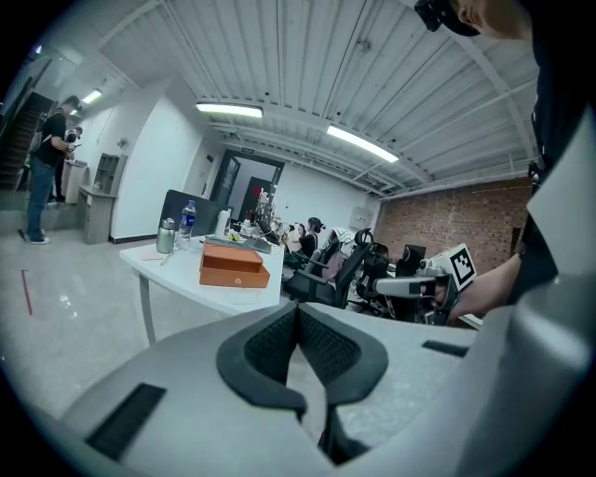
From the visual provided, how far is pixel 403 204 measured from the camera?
3.035 m

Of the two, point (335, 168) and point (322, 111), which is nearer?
point (322, 111)

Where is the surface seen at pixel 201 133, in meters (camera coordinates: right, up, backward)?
(-2.264, 2.427, -2.507)

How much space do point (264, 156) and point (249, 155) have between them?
490 millimetres

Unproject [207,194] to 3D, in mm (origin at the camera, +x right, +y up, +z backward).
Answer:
(-2767, 1284, -3804)

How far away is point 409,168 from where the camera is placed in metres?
2.160

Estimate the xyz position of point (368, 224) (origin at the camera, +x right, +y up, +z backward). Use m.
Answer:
(2.179, 0.365, -4.037)

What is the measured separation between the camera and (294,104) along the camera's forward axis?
6.200 ft

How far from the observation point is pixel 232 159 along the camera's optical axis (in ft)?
12.799

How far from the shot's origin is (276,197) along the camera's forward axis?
3961 millimetres

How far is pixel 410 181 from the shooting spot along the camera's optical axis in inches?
107.54

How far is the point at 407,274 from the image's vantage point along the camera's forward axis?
110.3 cm

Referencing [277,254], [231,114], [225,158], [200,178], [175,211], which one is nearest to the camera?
[175,211]

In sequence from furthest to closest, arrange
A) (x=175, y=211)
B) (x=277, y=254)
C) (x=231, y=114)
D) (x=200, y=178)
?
(x=200, y=178) → (x=231, y=114) → (x=277, y=254) → (x=175, y=211)

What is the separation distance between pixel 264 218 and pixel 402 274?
155.6 cm

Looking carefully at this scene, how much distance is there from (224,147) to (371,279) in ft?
17.113

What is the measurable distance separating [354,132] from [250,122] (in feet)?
7.954

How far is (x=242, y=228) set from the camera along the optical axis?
141.9cm

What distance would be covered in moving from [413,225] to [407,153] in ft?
5.024

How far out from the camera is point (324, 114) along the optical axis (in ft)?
6.298

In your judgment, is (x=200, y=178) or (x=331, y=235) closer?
(x=331, y=235)

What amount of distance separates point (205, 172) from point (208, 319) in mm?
4325
